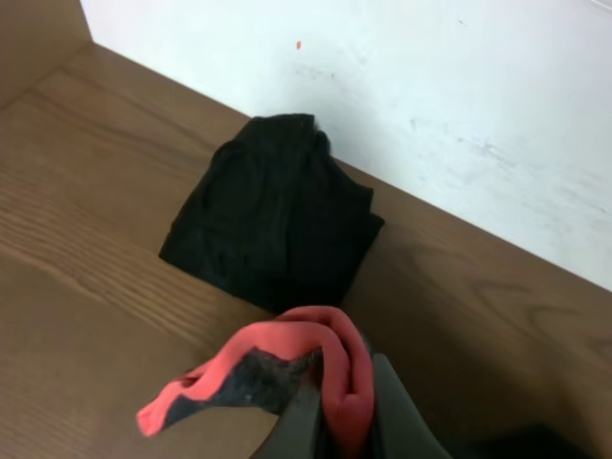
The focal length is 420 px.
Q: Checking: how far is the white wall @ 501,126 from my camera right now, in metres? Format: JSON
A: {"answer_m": 0.493}
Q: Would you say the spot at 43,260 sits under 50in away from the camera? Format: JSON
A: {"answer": true}
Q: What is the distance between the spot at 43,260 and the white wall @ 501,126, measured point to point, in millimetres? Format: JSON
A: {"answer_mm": 582}
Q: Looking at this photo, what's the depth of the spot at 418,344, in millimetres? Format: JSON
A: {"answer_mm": 540}
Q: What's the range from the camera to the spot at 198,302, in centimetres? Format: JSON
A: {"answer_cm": 52.6}
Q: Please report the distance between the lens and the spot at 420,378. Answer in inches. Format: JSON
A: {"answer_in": 20.4}
